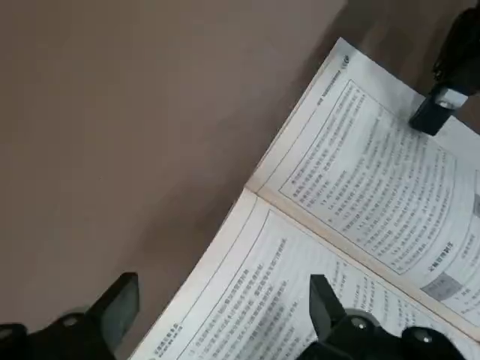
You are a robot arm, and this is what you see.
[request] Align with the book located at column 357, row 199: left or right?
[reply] right
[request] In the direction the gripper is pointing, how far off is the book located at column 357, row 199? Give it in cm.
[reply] 7.5
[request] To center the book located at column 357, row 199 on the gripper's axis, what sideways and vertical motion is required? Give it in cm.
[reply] right by 9.7, up by 3.0
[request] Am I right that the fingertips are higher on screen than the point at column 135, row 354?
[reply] yes
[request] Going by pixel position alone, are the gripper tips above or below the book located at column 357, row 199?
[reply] below
